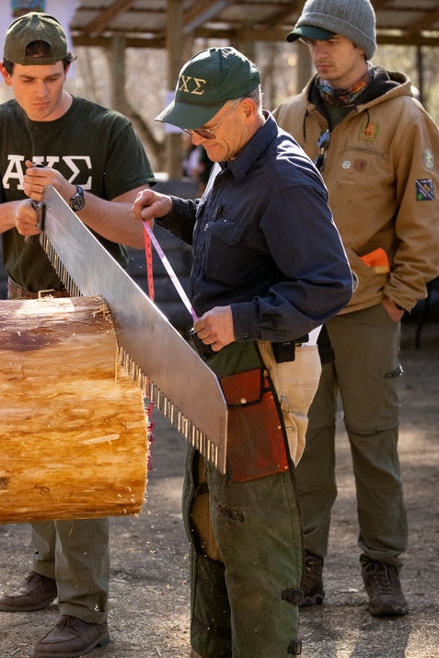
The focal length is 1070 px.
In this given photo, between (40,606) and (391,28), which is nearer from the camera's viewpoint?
(40,606)

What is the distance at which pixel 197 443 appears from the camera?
9.89 ft

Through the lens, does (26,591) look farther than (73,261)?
Yes

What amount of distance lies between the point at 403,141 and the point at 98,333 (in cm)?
191

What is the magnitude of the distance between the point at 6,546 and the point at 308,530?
65.7 inches

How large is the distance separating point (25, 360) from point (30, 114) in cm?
138

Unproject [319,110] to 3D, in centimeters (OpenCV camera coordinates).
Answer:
(44, -95, 467)

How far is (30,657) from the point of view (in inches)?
158

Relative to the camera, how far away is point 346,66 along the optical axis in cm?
451

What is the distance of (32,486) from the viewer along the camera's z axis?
3150mm

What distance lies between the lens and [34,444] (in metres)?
3.11

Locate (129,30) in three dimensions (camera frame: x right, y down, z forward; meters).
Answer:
(-1.26, -4.16, 14.92)

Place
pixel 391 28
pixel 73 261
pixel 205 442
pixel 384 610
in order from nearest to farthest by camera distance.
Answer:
pixel 205 442 → pixel 73 261 → pixel 384 610 → pixel 391 28

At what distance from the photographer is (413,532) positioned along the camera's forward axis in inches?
224

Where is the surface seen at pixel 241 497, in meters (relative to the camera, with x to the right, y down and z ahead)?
(0.07, 0.52, 3.32)

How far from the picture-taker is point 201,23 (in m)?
13.8

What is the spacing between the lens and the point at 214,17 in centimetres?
1399

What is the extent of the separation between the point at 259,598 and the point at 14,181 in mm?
1943

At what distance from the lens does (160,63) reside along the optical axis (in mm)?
40000

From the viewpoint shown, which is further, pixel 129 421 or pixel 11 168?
pixel 11 168

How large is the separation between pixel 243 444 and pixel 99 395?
1.57 feet

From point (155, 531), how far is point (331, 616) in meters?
1.41

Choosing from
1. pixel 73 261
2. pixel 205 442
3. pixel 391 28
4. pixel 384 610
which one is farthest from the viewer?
pixel 391 28
